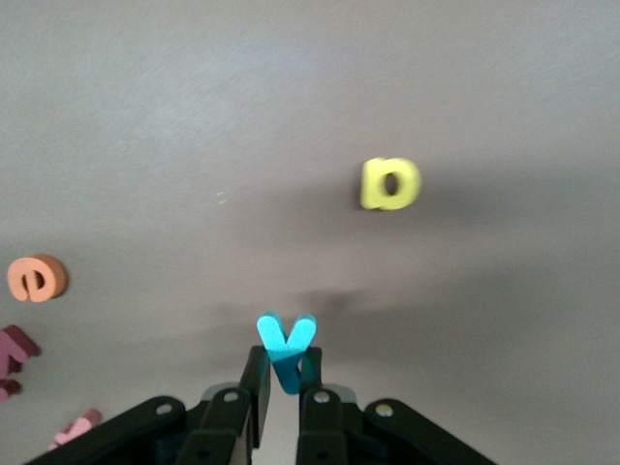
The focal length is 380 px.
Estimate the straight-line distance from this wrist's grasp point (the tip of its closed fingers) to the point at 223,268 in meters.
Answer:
0.066

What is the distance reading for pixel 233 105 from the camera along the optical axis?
0.182 meters

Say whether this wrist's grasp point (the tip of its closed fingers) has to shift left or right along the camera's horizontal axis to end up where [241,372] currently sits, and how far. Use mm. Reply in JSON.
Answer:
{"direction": "left", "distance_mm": 29}

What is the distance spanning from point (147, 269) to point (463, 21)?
0.653 feet

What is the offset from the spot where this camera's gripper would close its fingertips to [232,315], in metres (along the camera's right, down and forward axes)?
(-0.033, -0.015, 0.041)

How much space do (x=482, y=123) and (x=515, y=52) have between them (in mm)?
34

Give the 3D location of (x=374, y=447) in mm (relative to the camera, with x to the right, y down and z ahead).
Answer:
(17, 60, 105)

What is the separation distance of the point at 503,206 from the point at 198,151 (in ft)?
0.512

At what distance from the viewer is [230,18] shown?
0.174 meters

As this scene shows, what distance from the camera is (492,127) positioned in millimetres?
181

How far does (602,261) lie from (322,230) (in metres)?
0.147

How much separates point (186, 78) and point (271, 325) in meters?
0.124

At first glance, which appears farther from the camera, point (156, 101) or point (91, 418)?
point (91, 418)

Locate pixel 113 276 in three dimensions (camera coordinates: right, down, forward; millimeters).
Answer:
(-108, 23, 202)

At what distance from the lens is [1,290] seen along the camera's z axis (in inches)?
8.07

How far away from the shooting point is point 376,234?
19.3cm

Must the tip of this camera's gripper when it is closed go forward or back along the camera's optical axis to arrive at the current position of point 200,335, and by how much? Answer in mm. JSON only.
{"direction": "forward", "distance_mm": 44}

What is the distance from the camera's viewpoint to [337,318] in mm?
204

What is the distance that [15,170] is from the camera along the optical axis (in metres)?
0.191

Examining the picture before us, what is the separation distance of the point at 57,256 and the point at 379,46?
0.648ft

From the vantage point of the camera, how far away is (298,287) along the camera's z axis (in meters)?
0.201

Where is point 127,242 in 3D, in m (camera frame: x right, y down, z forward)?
(-0.098, 0.005, 0.198)

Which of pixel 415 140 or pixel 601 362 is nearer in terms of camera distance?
pixel 415 140

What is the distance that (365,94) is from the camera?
17.9 cm
